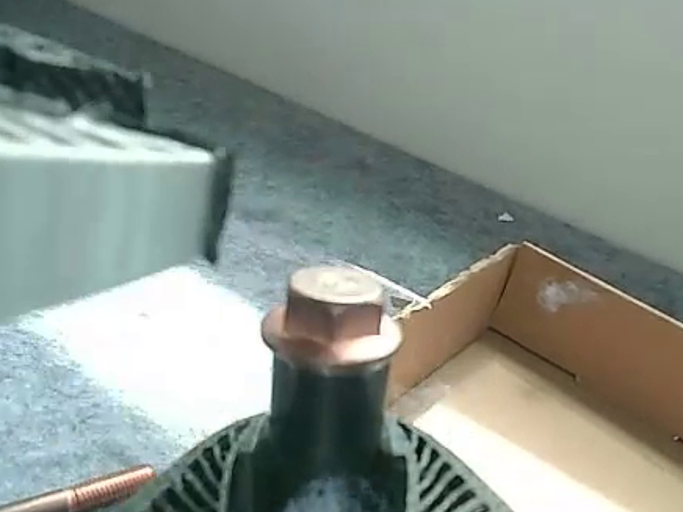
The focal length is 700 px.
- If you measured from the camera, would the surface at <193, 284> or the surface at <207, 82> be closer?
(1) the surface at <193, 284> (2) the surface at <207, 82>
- 1
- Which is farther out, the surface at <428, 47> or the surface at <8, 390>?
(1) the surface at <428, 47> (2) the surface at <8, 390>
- 1
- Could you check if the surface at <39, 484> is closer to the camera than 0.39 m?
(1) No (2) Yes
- 2
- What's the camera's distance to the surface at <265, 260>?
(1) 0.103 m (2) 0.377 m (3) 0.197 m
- 2
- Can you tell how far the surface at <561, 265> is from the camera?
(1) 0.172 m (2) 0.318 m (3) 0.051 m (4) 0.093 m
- 2
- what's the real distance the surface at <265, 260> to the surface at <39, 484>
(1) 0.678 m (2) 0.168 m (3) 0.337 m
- 2
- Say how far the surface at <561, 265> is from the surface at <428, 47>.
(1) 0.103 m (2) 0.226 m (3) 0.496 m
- 2
